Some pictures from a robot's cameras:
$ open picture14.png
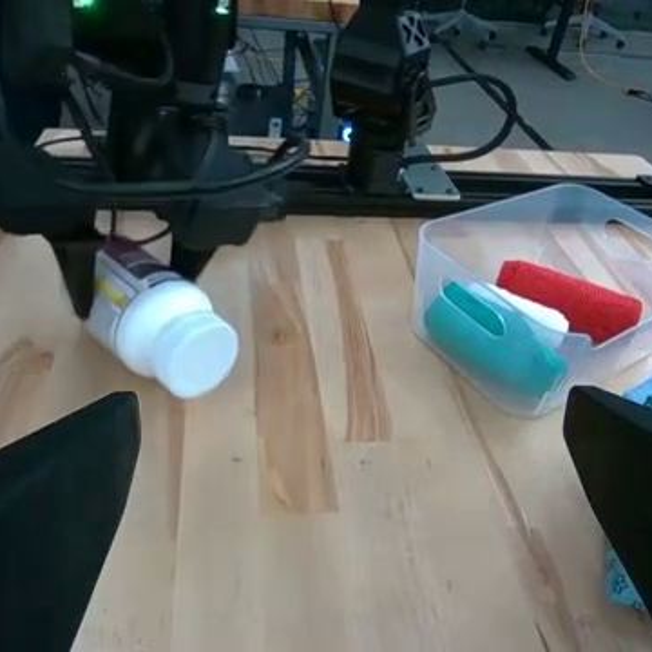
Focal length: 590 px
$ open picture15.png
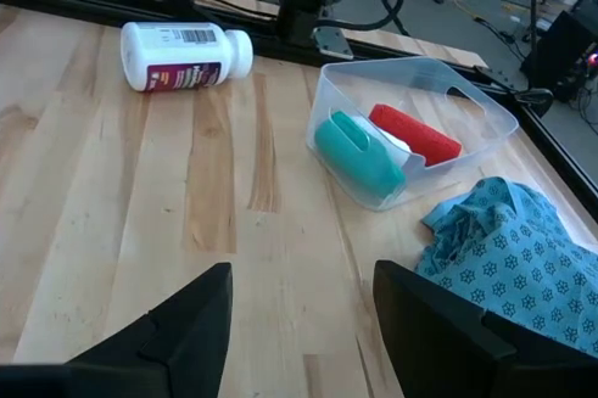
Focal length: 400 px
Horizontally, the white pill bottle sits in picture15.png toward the left.
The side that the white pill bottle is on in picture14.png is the left.
